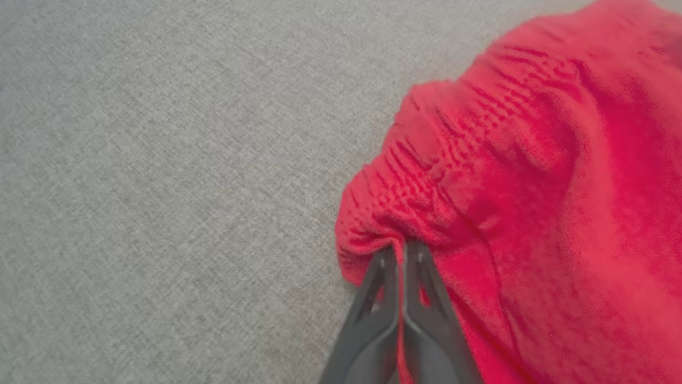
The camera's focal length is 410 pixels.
### Depth comparison between the surface at x=80, y=185 and the surface at x=312, y=32: which is farther? Reply in plain English.
Out of the surface at x=80, y=185 and the surface at x=312, y=32, the one further from the camera is the surface at x=312, y=32.

### For this image, determine the depth of the surface at x=65, y=27. Reply in plain English.
The surface at x=65, y=27 sits 244 millimetres from the camera.

### Give an estimate of the distance between the surface at x=233, y=119 and the surface at x=264, y=304. Reply in plain English.
The surface at x=233, y=119 and the surface at x=264, y=304 sit about 80 millimetres from each other.

### Range to the surface at x=264, y=304? Reply in plain English.
In this image, the depth of the surface at x=264, y=304 is roughly 121 millimetres.

### How far would I have to move to get from the surface at x=169, y=133 to the surface at x=65, y=27 in a straight line? Reply in plain English.
The distance of the surface at x=169, y=133 from the surface at x=65, y=27 is about 125 millimetres.

### Depth check: which is nearer the camera, the surface at x=92, y=100 or the surface at x=233, y=119? Reply in plain English.
Between the surface at x=92, y=100 and the surface at x=233, y=119, the lens is nearest to the surface at x=233, y=119.

### At what distance from the camera does the surface at x=169, y=133 appear? Reply in plain English.
In this image, the depth of the surface at x=169, y=133 is roughly 174 millimetres.

